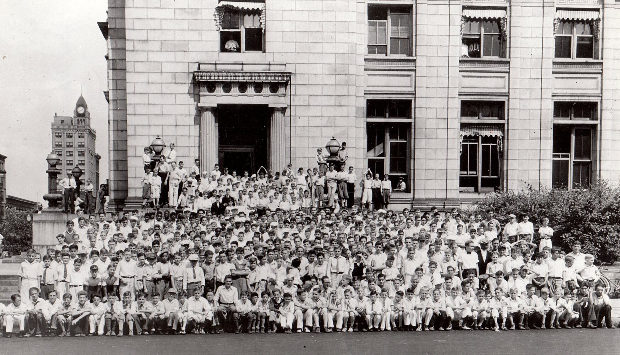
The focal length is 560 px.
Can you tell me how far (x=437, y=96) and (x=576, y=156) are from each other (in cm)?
682

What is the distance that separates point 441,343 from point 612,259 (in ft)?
29.7

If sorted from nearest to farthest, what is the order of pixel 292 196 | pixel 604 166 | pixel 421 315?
pixel 421 315, pixel 292 196, pixel 604 166

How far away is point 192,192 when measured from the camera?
19.5 m

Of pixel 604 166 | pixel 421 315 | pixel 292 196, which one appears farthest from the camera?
pixel 604 166

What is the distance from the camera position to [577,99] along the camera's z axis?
937 inches

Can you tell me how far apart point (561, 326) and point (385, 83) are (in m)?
13.8

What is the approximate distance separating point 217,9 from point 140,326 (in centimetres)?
1542

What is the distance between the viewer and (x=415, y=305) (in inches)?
460

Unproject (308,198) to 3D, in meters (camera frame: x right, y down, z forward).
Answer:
(-0.06, 0.74, 19.28)

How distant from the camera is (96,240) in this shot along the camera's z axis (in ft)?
47.5

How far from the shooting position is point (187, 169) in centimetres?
2309

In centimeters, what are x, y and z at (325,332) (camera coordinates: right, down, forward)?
(32, 317, 1141)

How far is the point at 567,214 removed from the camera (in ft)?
57.1

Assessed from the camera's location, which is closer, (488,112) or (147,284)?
(147,284)

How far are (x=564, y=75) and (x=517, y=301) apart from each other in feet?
49.9

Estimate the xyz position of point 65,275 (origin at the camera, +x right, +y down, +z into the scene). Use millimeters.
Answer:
(-5336, 2132, 12156)

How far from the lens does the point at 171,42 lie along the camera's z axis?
22.8 metres

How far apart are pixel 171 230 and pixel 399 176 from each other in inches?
473

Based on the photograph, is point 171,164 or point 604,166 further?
point 604,166

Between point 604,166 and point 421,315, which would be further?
point 604,166

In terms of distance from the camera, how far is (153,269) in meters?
12.5

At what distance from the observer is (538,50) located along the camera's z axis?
23609 mm
